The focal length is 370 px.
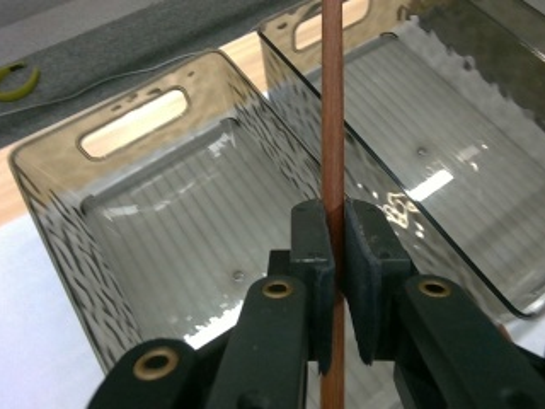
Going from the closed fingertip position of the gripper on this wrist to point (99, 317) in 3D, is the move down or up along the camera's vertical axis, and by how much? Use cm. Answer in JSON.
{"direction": "down", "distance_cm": 5.6}

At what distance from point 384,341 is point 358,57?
34.0 centimetres

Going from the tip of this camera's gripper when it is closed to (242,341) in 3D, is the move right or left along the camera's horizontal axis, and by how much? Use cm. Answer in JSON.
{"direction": "left", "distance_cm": 2.4}

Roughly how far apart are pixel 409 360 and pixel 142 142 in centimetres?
28.0

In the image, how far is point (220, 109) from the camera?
1.049 feet

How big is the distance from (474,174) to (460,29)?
12.8 cm

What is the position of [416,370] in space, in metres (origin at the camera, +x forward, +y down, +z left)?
(0.066, 0.031, -0.027)

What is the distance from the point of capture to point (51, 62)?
136.2 cm

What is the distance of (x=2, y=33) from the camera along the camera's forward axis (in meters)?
1.446

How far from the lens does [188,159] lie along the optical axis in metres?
0.321

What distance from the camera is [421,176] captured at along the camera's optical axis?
0.966ft

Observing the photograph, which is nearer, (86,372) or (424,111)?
(86,372)

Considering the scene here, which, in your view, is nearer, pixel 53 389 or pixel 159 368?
pixel 159 368

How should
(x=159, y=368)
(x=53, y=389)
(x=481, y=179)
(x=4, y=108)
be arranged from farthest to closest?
(x=4, y=108) > (x=481, y=179) > (x=53, y=389) > (x=159, y=368)

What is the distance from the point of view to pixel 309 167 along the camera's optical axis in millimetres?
238

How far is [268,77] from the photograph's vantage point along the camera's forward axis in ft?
1.019

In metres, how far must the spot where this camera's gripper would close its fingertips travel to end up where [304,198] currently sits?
0.177

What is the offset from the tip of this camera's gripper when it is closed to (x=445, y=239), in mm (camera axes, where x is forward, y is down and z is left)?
(83, 13, -75)

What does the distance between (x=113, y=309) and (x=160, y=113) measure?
5.74 inches

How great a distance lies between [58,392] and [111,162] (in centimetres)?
16.4

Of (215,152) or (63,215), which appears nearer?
(63,215)

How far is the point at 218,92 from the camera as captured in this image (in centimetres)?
30.3

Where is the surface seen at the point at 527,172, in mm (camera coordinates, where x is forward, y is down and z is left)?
(289, -26, -212)

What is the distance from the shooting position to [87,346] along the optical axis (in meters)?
0.262

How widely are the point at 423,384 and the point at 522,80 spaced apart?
305mm

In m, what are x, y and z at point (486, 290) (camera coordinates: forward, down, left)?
(0.183, 0.045, -0.112)

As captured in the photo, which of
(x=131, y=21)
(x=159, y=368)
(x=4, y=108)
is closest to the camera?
(x=159, y=368)
